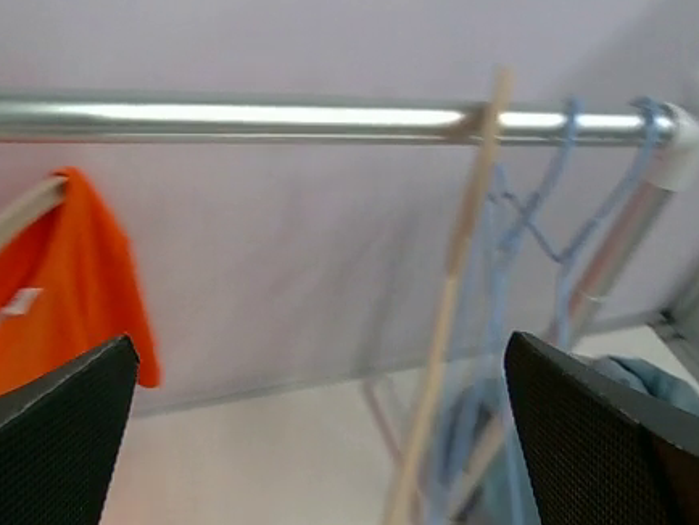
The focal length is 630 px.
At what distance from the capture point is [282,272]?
2.113 ft

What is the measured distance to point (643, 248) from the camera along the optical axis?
0.892m

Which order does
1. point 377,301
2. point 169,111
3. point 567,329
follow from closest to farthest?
point 169,111 < point 567,329 < point 377,301

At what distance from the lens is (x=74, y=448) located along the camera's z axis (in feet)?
0.363

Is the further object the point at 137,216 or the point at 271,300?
the point at 271,300

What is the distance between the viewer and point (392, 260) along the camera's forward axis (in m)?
0.695

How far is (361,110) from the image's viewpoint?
0.263 m

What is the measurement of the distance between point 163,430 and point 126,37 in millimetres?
448

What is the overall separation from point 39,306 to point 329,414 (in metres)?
0.433

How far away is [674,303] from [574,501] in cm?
105.5

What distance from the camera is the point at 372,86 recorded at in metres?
0.524

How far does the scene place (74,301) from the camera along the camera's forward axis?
492 millimetres

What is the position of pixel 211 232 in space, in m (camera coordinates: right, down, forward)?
(-0.126, -0.027, 0.572)

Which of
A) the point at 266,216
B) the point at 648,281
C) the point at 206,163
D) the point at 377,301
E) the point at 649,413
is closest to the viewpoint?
the point at 649,413

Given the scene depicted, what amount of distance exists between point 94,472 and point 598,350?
3.044ft

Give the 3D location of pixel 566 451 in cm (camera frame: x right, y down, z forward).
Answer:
(3.9, 3.4, 11.4)

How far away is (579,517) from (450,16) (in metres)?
0.468

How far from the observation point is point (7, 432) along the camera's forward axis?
0.289 ft

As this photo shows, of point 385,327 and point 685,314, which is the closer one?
point 385,327

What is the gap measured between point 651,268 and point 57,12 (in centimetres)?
84.9

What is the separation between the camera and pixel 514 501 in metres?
0.565

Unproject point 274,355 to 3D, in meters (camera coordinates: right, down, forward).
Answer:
(-0.089, 0.109, 0.739)

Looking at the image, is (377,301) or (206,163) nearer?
(206,163)
